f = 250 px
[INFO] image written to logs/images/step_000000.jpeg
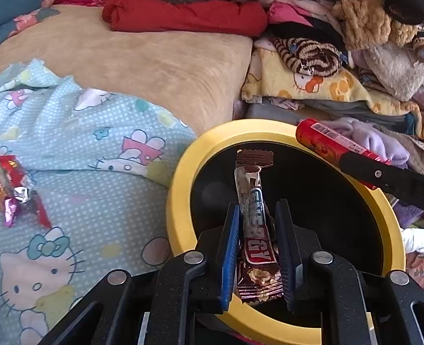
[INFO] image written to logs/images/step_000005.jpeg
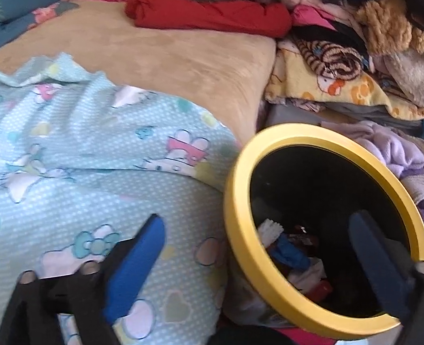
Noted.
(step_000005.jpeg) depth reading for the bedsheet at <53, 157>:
25.4 centimeters.
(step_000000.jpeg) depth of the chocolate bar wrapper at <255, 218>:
11.8 centimeters.
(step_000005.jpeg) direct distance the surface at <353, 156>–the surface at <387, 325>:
24.3 centimeters.
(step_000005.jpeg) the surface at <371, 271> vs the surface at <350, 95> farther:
The surface at <350, 95>.
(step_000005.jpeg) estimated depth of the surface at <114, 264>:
8.0 centimeters.
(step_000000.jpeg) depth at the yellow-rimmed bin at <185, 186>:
21.4 centimeters.
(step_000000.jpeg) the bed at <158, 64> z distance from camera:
47.7 centimeters.
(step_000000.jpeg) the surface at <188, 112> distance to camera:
39.5 centimeters.
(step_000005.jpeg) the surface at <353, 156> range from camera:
31.9 centimeters.
